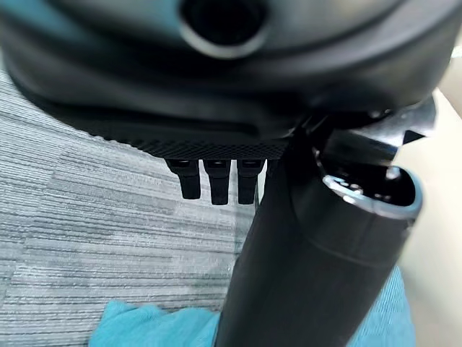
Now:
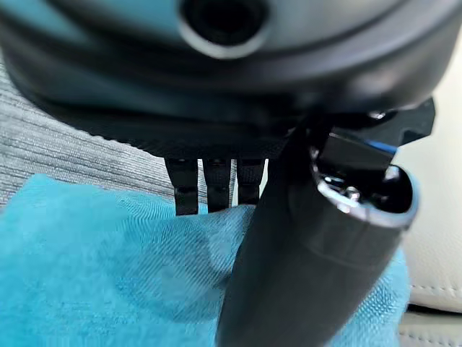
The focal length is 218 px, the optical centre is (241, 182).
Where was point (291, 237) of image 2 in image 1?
on the gripper
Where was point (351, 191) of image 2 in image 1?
on the gripper
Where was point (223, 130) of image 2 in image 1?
on the gripper
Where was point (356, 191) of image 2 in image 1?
on the gripper
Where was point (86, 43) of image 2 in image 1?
on the gripper
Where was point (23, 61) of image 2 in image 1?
on the gripper
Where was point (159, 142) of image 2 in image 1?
on the gripper
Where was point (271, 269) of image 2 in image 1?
on the gripper
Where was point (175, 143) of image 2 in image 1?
on the gripper
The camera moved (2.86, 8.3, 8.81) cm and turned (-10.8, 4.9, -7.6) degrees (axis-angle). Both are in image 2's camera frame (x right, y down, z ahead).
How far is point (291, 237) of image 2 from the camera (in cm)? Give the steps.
Same point in image 1: it moves with the camera, so can't triangulate
Depth ≈ 6.4 cm
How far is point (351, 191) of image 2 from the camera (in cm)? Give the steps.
Same point in image 1: it moves with the camera, so can't triangulate
Depth ≈ 6.2 cm
